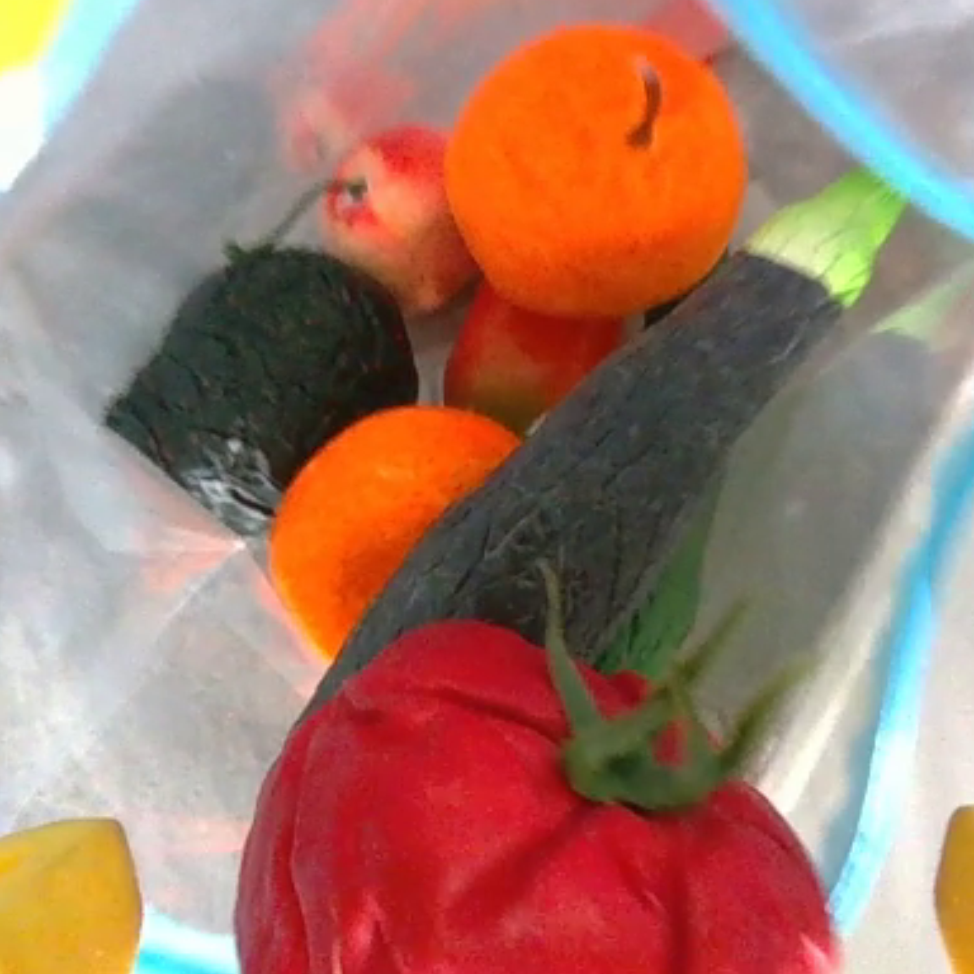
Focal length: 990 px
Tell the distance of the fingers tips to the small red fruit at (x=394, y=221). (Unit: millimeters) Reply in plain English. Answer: From the end effector fingertips to the small red fruit at (x=394, y=221) it is 173 mm.
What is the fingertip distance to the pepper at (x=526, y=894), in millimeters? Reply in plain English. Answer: Measured from the fingertips, the pepper at (x=526, y=894) is 12 mm away.
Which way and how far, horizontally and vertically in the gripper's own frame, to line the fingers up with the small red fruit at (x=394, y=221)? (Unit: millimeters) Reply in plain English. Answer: The sideways and vertical offset from the gripper's axis to the small red fruit at (x=394, y=221) is 32 mm to the left and 29 mm up.
